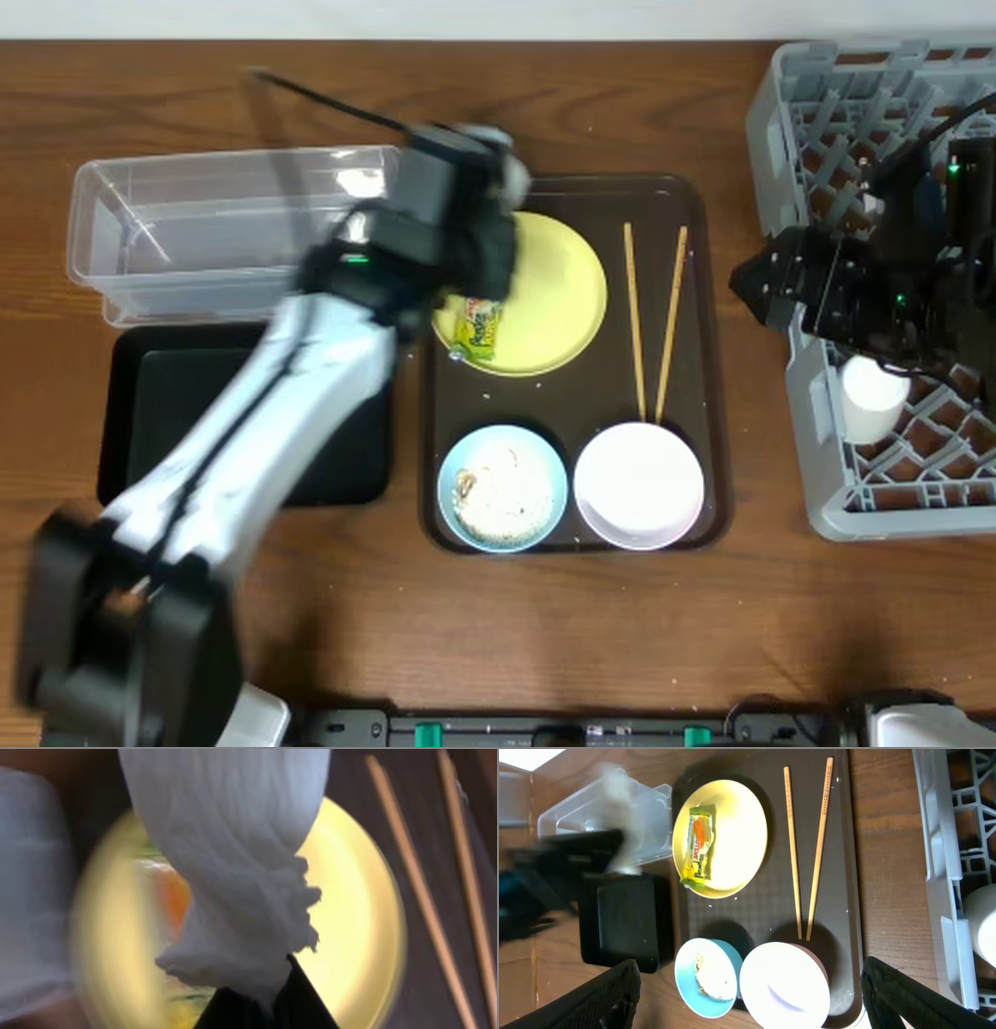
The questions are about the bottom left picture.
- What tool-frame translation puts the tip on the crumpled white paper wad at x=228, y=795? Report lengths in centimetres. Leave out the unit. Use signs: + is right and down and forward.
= -0.6, -4.1, +1.2
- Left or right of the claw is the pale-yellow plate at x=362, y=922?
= right
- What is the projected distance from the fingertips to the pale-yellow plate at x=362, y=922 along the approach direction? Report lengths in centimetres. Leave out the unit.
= 13.8
